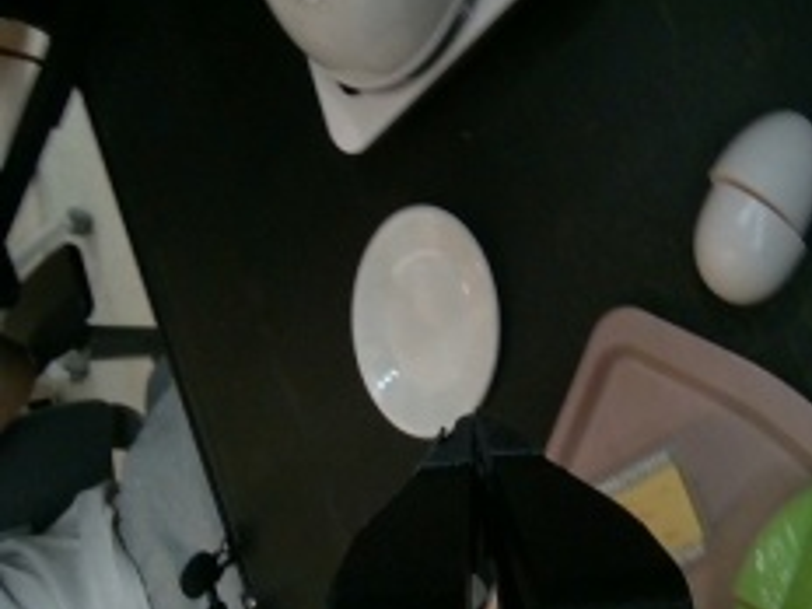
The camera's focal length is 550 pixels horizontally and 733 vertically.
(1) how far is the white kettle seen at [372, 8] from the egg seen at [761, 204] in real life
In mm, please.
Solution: 180 mm
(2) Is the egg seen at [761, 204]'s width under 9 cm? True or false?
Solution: true
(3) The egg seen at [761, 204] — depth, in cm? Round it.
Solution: 21 cm
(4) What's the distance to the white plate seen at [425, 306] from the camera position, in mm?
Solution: 322 mm
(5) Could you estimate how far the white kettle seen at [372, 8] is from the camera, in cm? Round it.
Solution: 25 cm
